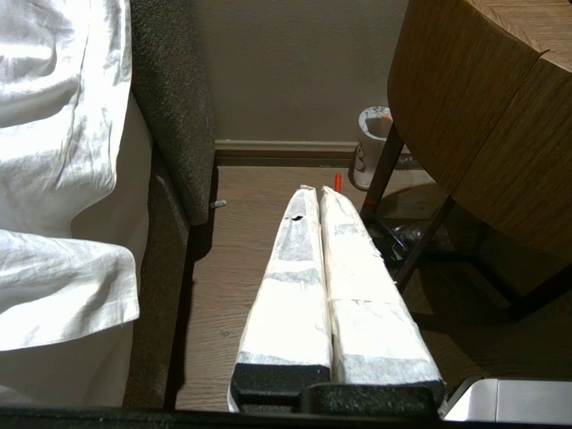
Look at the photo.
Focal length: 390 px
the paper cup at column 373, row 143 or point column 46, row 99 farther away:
The paper cup at column 373, row 143.
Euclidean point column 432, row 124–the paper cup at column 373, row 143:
44.3 centimeters.
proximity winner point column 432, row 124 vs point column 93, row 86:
Point column 93, row 86.
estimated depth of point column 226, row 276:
86.2 centimeters.
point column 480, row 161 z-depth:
34.2 centimeters.
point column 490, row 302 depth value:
83.0 centimeters.
